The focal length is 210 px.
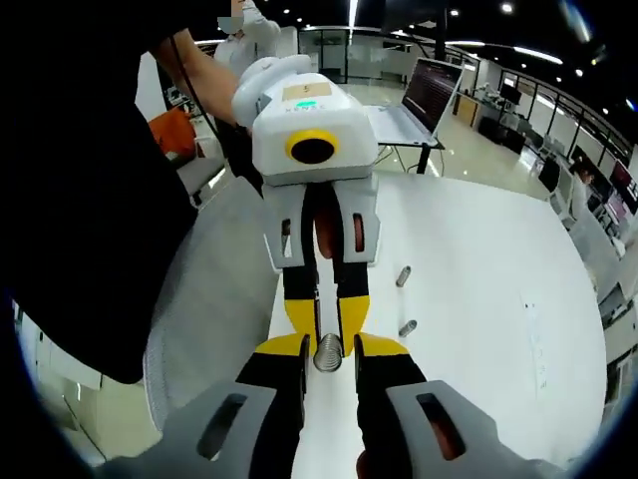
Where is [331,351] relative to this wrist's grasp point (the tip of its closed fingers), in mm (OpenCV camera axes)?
(-1, 11, 4)

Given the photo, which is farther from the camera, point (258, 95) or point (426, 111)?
point (426, 111)

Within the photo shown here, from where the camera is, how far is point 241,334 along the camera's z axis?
1.080ft

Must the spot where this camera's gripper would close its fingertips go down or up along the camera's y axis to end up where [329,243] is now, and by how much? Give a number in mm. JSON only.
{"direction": "up", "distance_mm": 62}

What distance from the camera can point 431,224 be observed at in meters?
0.487

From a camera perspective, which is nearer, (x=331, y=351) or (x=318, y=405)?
(x=331, y=351)

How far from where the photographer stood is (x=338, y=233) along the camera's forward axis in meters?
0.151

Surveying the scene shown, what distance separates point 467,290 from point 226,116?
0.517m

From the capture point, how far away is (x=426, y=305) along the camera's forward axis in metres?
0.354

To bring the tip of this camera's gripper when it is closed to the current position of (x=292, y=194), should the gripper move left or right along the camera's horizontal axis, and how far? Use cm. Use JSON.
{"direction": "left", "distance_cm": 2.8}

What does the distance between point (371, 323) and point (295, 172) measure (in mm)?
297

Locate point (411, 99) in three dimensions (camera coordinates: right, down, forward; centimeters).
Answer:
(29.5, -50.8, 57.2)

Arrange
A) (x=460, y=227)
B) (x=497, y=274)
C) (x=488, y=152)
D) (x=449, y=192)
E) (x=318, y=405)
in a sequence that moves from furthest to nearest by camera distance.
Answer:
(x=488, y=152), (x=449, y=192), (x=460, y=227), (x=497, y=274), (x=318, y=405)

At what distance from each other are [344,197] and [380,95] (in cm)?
521.9

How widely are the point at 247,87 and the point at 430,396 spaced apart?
0.527 feet

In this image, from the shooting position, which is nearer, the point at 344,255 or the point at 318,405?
the point at 344,255

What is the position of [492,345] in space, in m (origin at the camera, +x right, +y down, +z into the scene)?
(0.326, 0.200, 0.283)

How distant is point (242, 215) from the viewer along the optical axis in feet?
1.201

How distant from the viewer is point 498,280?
37.4cm

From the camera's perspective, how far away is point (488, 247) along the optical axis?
1.427 feet

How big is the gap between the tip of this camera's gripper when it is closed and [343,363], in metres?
0.214

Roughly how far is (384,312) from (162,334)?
1.144ft

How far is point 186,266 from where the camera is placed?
26.4cm

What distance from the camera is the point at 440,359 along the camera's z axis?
286 mm

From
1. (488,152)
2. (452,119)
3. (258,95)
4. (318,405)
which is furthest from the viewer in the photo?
(452,119)

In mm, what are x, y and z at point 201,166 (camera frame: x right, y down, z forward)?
(-934, -580, 1298)

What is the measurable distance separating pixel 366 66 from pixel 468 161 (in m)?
4.124
